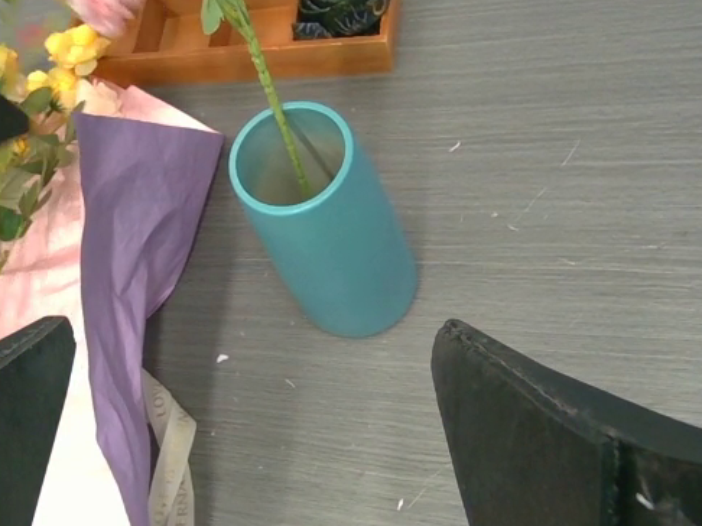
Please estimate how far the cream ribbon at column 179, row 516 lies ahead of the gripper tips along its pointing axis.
80 mm
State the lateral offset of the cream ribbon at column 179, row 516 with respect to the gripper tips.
Left 61 mm
